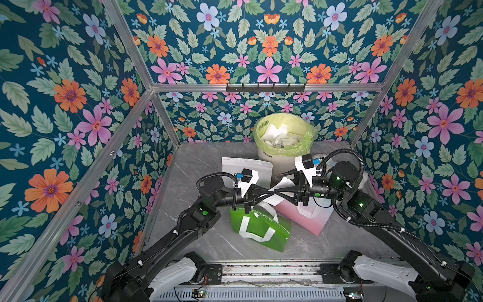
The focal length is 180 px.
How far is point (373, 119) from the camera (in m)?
1.072
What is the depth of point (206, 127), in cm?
117.0
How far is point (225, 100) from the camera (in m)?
1.026
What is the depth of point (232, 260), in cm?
80.3
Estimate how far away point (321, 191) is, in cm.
52.7
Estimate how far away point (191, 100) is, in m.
1.020
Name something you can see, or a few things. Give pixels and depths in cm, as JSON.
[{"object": "aluminium base rail", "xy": [260, 273], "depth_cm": 76.4}, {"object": "shredded paper scraps in bin", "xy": [280, 137], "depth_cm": 101.8}]
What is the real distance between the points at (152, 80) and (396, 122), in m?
1.225
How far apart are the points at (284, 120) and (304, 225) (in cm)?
53.0
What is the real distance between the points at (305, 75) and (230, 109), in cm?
43.8
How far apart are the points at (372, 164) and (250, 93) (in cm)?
81.6
